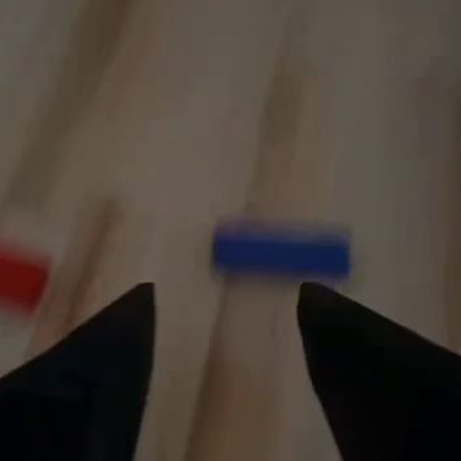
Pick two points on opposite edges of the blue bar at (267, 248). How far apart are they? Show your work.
True span ≈ 7.7 cm
Edges: (212, 243), (350, 256)
Apparent span = √((350 − 212)² + (256 − 243)²) = 139 px
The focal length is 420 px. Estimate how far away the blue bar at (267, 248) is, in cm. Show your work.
Depth = focal length × true span / apparent span = 420 × 7.7 / 139 = 23.3 cm
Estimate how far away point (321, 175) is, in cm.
26.1
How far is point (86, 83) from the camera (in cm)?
26.9
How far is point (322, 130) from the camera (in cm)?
27.1
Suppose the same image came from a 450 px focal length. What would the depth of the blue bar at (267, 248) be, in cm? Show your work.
Depth = focal length × true span / apparent span = 450 × 7.7 / 139 = 24.9 cm
